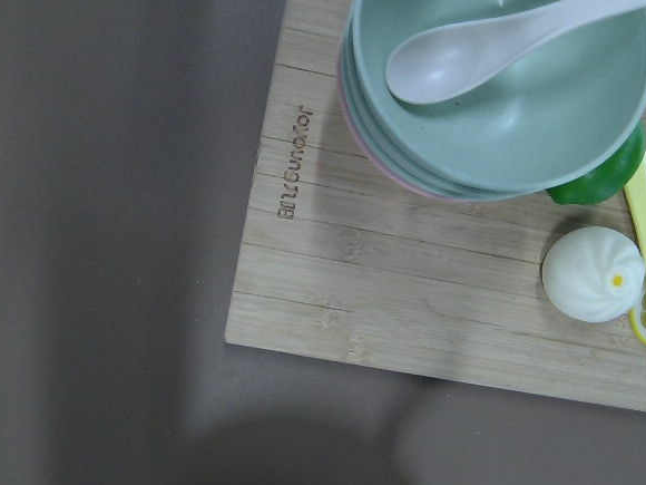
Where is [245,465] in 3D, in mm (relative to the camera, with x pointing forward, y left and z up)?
(346, 52, -150)

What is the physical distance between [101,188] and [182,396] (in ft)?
0.47

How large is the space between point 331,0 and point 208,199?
0.14 m

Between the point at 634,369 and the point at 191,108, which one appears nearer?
the point at 191,108

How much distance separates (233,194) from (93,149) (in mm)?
92

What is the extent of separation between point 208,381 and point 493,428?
0.648 feet

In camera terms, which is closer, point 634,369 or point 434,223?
point 434,223

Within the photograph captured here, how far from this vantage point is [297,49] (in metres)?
0.31

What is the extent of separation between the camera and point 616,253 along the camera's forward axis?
1.022 ft

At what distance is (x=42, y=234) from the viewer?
32.3 centimetres

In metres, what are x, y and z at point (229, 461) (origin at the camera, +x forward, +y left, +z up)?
(0.345, 0.062, -0.146)

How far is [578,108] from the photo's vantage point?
0.835ft

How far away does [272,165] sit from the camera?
31.8 centimetres

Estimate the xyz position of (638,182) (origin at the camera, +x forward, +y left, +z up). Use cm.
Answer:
(33.5, -20.3, 3.9)

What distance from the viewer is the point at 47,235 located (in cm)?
32.4

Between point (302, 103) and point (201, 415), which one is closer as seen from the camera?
point (302, 103)

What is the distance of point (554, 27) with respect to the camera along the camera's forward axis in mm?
237

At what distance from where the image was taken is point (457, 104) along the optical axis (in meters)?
0.27

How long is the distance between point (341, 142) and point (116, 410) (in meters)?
0.23

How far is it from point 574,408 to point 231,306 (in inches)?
9.74

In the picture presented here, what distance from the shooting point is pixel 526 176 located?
0.760ft
